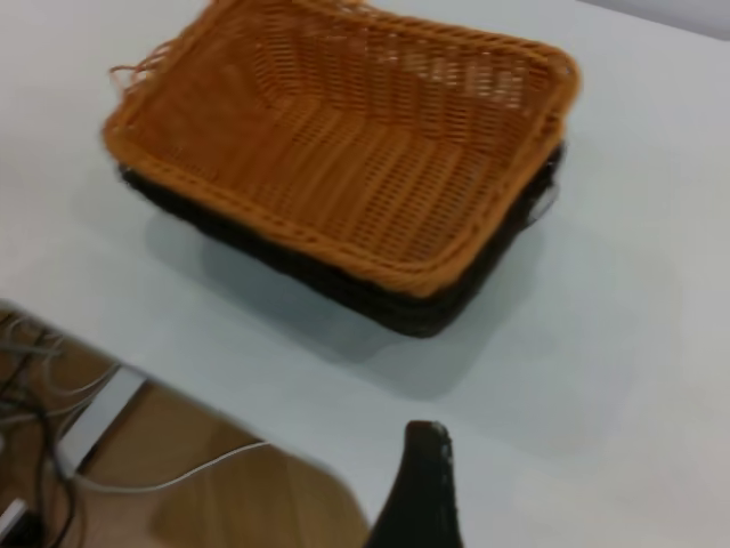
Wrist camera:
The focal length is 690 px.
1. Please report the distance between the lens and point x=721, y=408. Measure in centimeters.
48.9 centimetres
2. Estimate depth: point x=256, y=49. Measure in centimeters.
63.1 centimetres
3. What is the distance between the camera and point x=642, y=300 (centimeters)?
53.7 centimetres
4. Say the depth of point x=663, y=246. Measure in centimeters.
56.2 centimetres
